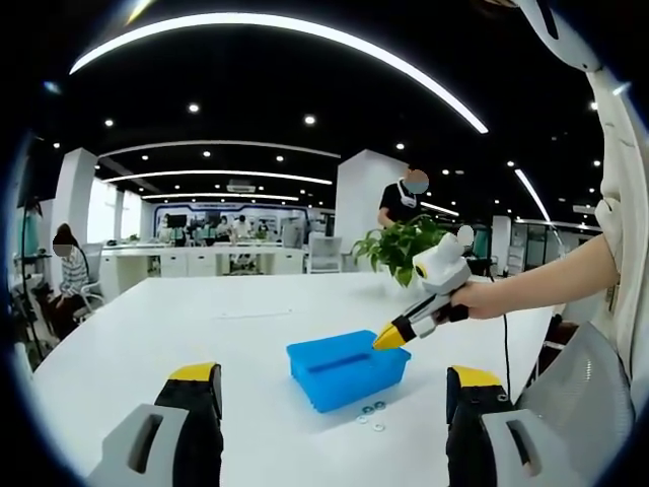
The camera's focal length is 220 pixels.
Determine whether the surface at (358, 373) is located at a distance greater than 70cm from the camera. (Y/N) N
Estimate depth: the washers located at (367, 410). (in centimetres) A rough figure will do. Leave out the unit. 24
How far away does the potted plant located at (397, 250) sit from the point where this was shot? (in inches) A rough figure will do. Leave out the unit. 30
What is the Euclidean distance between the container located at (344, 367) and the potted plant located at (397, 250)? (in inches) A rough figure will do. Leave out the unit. 21
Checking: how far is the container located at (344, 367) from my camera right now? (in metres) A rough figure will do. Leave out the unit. 0.35
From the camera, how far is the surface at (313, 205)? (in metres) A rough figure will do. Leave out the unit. 5.41
